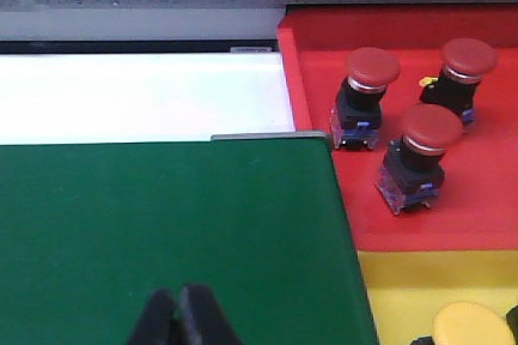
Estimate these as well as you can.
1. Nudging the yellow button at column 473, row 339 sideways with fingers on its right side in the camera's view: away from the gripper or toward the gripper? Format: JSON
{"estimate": "toward the gripper"}
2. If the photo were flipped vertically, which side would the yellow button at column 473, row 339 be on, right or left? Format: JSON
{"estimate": "right"}
